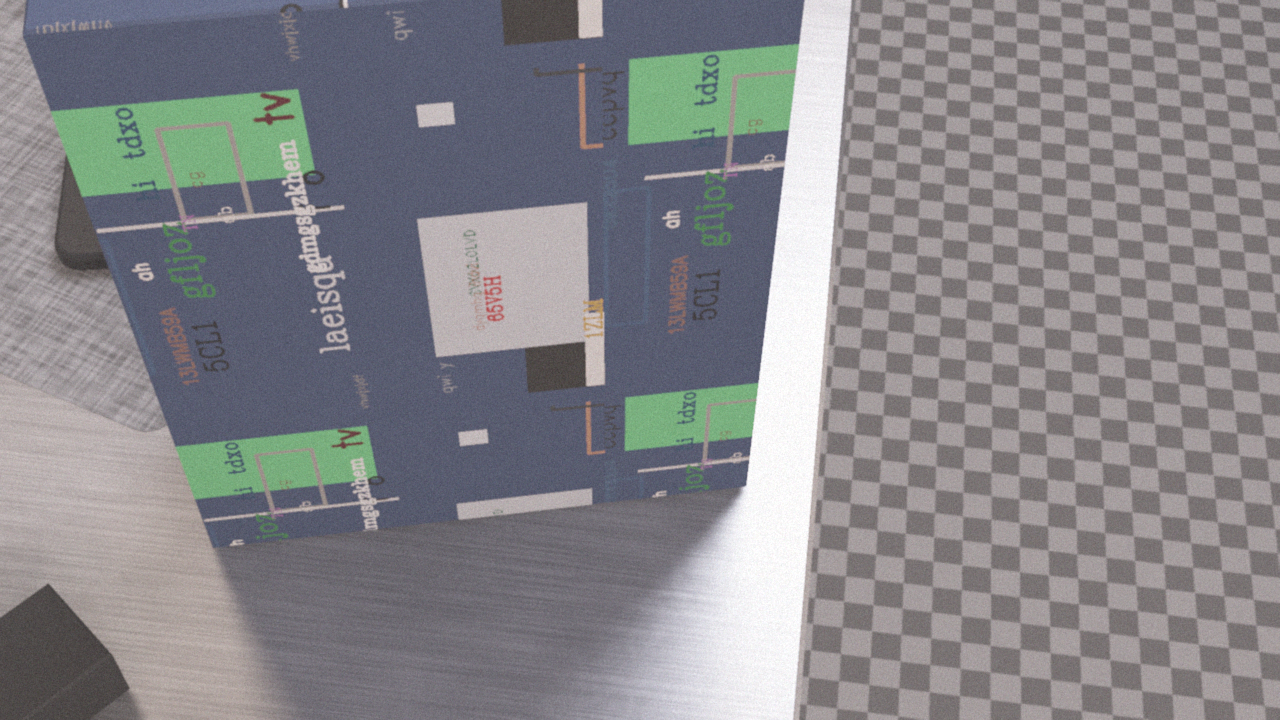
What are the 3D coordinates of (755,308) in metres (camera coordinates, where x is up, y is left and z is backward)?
(0.014, -0.032, -0.465)

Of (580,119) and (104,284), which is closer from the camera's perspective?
(580,119)

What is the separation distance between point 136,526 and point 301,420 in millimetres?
88

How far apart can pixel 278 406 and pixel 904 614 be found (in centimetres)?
83.6

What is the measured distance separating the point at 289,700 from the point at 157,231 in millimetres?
157

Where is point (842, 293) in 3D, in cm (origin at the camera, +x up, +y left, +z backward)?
(5.6, -17.0, -141.3)

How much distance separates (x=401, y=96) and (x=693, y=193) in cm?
8.1

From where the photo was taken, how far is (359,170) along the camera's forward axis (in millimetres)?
400

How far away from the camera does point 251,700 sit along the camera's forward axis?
493mm

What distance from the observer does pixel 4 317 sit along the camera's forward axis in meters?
0.576

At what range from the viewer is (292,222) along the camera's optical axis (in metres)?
0.411

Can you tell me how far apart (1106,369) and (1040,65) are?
1.163 ft

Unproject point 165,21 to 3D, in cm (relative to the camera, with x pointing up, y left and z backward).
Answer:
(7.2, 10.0, -35.6)

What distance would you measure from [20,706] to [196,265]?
0.143 meters

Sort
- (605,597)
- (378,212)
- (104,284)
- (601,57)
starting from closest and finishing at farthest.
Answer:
(601,57) → (378,212) → (605,597) → (104,284)

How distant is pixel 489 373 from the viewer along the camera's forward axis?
0.471 metres

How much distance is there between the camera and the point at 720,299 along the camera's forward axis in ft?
1.507

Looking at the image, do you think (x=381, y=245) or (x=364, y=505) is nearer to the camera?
(x=381, y=245)

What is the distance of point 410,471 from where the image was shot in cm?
50.4

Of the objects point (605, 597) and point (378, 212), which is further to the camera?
point (605, 597)

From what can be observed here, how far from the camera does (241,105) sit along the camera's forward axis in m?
0.378

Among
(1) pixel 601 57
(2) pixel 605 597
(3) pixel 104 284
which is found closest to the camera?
(1) pixel 601 57

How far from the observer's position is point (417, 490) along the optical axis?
1.684 feet
